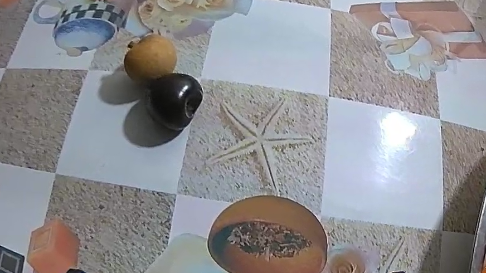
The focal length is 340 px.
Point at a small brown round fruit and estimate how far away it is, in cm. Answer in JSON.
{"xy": [151, 57], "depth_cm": 15.3}
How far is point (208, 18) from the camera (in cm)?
18.4
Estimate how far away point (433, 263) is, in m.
0.14
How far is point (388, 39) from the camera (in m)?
0.18
